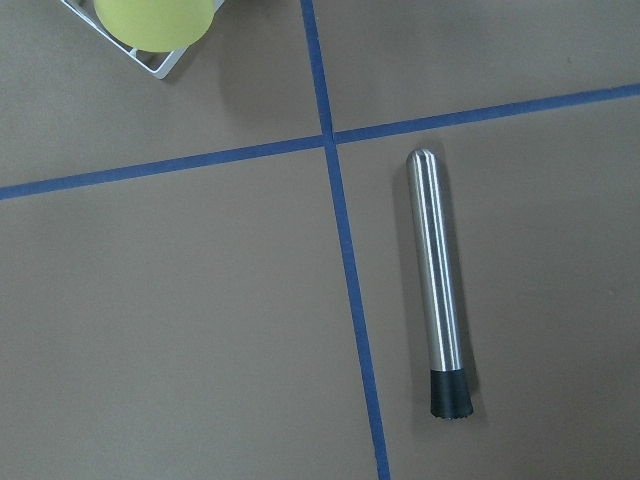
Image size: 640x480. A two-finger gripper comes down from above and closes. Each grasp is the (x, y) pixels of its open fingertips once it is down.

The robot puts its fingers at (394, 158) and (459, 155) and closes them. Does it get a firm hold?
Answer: No

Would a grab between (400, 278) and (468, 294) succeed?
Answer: Yes

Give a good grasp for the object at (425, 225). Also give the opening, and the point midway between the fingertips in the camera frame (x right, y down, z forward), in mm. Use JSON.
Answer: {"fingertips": [[399, 298], [471, 284]], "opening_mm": 59, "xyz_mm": [93, 39, 376]}

